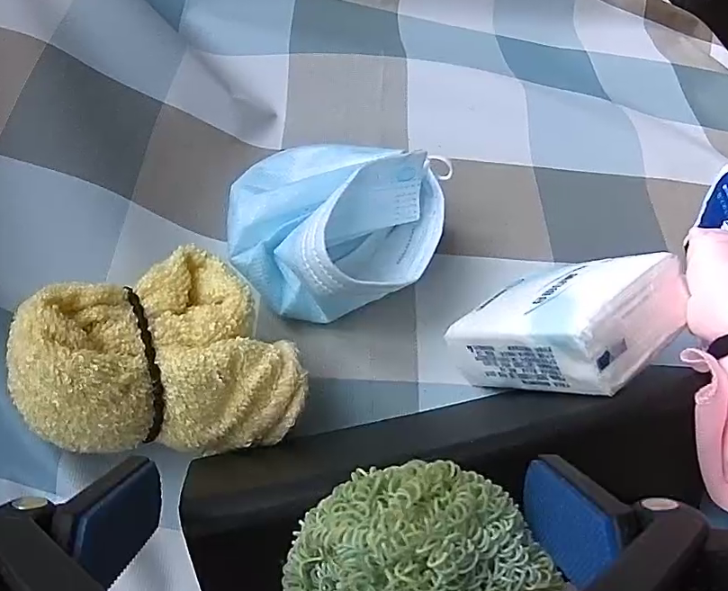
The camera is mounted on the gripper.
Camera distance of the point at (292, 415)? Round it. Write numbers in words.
Twenty centimetres.

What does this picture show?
It shows a gripper's view of a green looped-texture object, with a yellow cloth, a light blue face mask and a white packet on checked fabric behind it.

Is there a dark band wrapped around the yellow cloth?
Yes, a dark band.

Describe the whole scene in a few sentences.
A blue disposable face mask, a rolled yellow cloth tied with a dark band, and a white plastic-wrapped packet lie on a checked fabric in blue, white and brown. In front of them, a fuzzy green object sits by a black edge between two gripper fingers with blue pads. Something pink is partly visible at the right edge.

